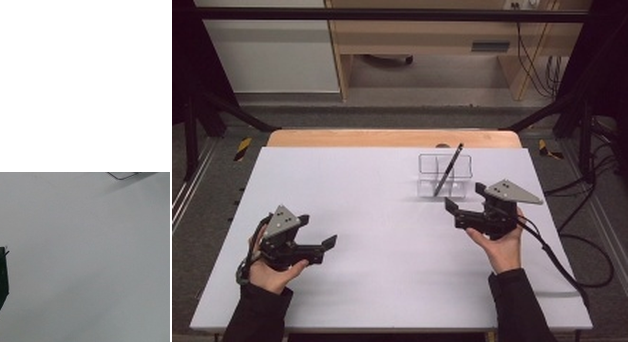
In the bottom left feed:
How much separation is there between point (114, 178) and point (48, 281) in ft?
0.74

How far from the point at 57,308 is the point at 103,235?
11.2 centimetres

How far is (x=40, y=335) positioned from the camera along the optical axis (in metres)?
0.18

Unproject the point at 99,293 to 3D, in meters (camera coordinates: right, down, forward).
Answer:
(0.014, 0.036, 0.210)

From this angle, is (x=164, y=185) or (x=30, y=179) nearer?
(x=30, y=179)

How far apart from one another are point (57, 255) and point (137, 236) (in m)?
0.11

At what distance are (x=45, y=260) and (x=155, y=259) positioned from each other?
126 millimetres

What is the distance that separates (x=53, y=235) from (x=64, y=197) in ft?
0.26

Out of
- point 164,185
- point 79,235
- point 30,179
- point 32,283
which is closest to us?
point 32,283

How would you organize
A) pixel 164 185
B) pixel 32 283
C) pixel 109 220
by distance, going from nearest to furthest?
1. pixel 32 283
2. pixel 109 220
3. pixel 164 185

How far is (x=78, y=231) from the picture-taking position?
26.0 centimetres

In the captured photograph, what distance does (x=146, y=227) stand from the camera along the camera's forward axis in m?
0.28

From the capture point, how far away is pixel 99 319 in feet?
0.63

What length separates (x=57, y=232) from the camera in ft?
0.83

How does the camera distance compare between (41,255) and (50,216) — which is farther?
(50,216)

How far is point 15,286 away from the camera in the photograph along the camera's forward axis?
20.3 centimetres

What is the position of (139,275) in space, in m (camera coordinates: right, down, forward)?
(0.059, 0.019, 0.230)

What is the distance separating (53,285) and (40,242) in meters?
0.06

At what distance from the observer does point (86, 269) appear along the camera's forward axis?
22.6 cm

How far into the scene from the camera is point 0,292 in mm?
86

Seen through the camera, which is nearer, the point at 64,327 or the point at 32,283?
the point at 64,327

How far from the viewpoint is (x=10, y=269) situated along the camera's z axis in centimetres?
21.4

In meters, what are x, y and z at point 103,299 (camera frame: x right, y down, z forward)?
(0.017, 0.042, 0.206)
